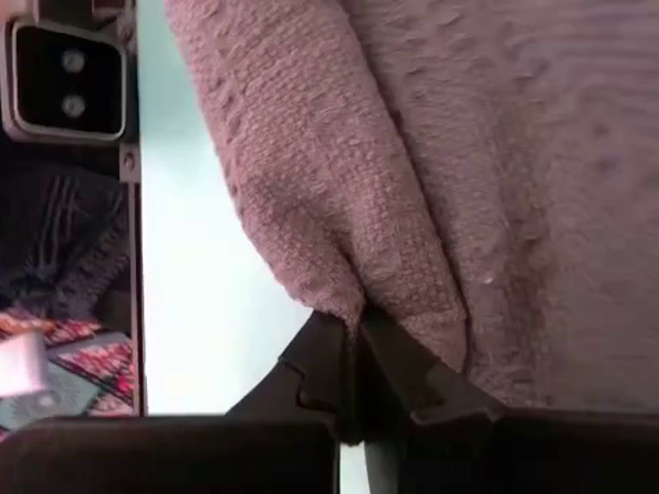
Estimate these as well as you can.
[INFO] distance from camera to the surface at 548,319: 10.4 cm
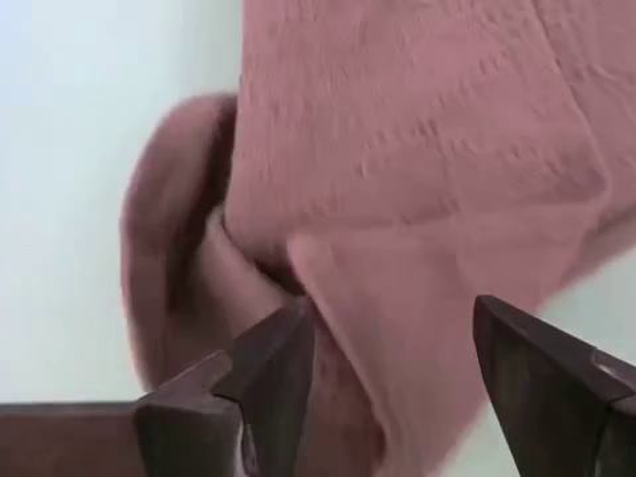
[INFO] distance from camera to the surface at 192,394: 6.2 cm
